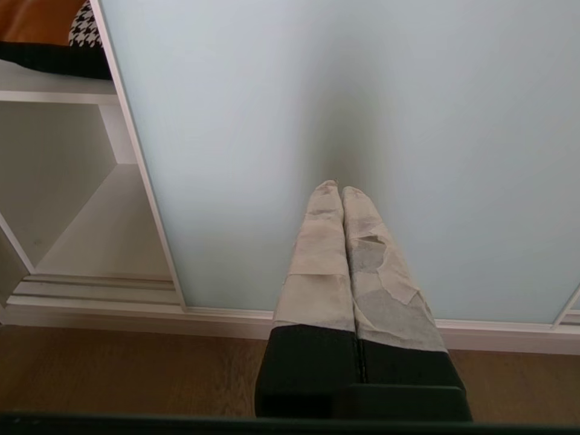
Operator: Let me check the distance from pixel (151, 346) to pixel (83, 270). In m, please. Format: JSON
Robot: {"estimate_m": 0.255}
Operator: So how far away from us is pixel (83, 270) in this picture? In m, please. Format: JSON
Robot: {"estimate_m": 0.949}
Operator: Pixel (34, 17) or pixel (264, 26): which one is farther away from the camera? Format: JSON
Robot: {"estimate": "pixel (34, 17)"}
